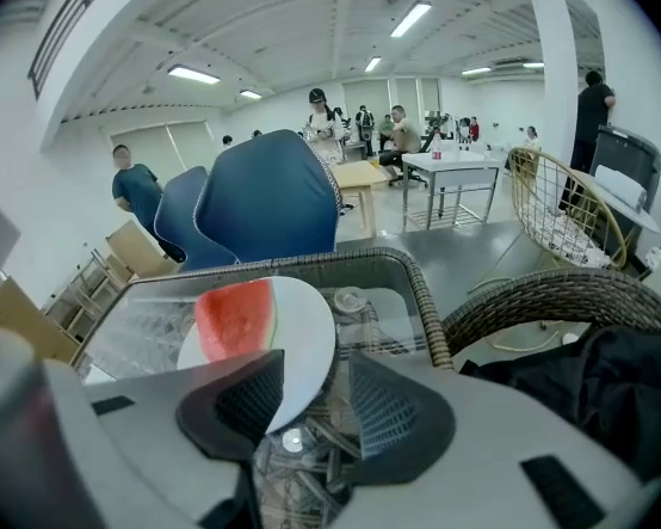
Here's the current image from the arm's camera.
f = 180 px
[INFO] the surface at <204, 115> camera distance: 3.63m
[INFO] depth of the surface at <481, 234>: 1.21m
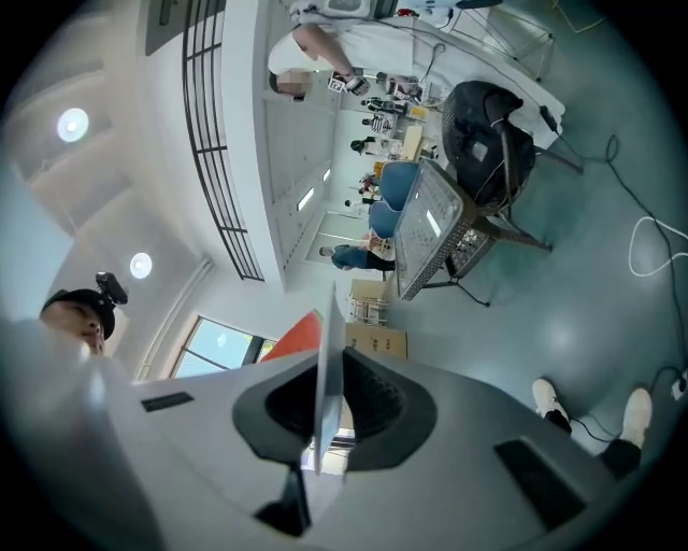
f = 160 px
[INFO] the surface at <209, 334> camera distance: 3.15m
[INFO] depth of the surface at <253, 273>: 3.78m
